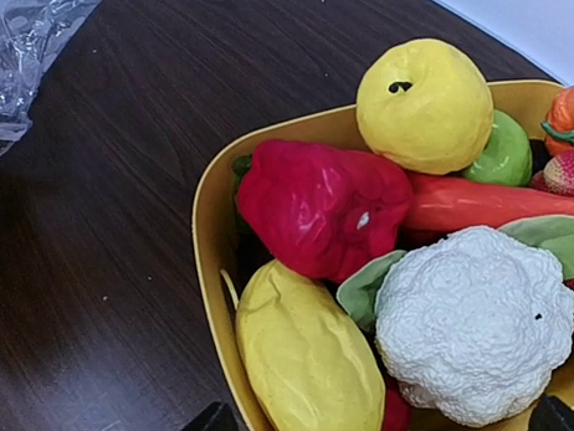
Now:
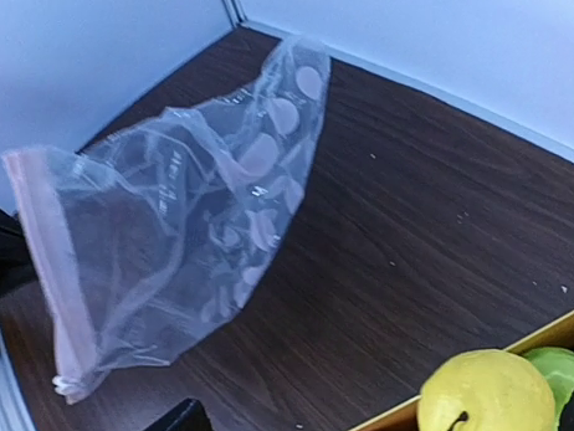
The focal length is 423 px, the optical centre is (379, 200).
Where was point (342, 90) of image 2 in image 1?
out of view
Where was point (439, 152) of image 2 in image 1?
[384, 9]
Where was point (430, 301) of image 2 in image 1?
hidden
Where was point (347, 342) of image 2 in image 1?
hidden
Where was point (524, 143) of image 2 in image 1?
[464, 21]
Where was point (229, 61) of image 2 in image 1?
out of view
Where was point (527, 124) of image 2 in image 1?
[468, 11]
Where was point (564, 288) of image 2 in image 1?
hidden
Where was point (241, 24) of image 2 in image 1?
out of view
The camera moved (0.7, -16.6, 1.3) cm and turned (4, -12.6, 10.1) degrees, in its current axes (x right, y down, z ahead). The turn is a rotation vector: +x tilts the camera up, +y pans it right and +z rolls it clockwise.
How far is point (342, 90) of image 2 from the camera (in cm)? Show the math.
Match in image 1: out of view, so can't triangulate
Depth ≈ 62.0 cm
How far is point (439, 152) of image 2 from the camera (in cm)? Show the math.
Match in image 1: (384, 9)
Lens distortion: too large to triangulate
Depth ≈ 52.2 cm
